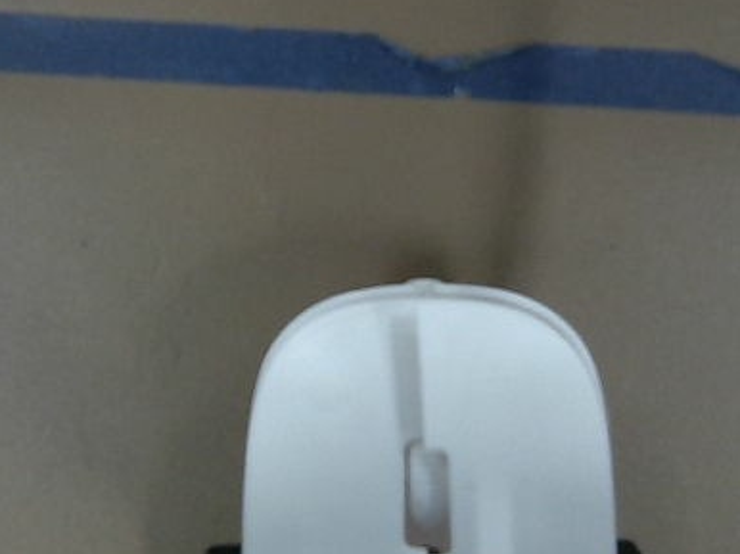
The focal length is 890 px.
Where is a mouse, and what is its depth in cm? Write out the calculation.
Position in the image: (432, 530)
Opposite edges: (244, 503), (612, 503)
Size in the image = 612 - 244 = 368 px
True size ≈ 5.6 cm
Depth = focal length · true size / size in the image = 890 · 5.6 / 368 = 13.5 cm
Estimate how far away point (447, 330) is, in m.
0.135
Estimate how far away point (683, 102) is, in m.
0.152
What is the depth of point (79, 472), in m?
0.172
